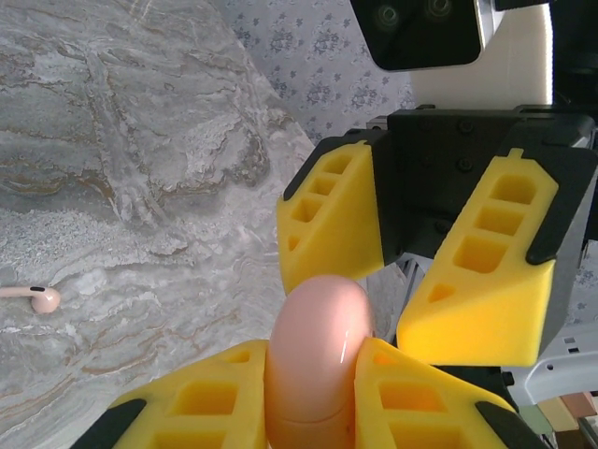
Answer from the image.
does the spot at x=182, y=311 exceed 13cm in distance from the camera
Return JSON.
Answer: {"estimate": true}
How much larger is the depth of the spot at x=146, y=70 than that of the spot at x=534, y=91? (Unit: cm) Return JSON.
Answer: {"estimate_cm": 28.8}
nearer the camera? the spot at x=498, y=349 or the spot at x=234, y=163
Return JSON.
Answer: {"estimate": "spot at x=498, y=349"}
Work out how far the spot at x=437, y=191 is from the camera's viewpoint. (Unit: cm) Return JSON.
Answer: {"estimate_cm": 15.3}
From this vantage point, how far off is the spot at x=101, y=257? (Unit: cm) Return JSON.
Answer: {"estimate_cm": 28.3}
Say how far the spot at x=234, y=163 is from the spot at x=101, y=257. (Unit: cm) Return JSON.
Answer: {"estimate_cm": 21.4}
